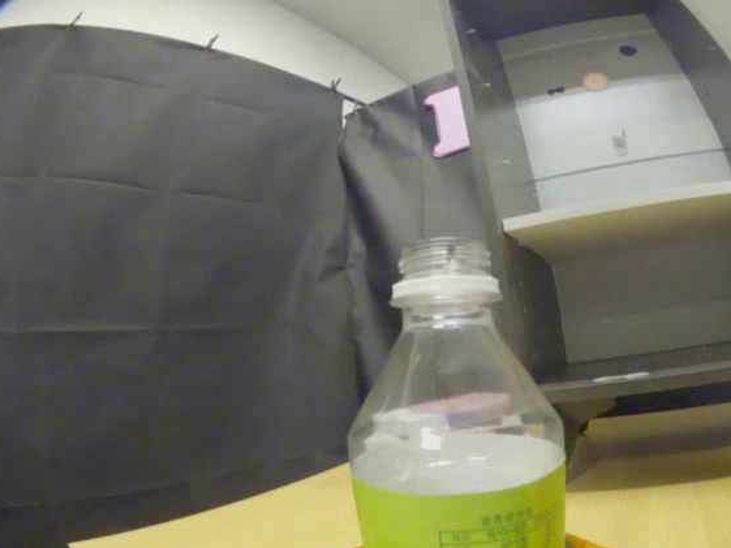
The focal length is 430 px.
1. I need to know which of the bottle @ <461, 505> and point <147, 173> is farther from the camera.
point <147, 173>
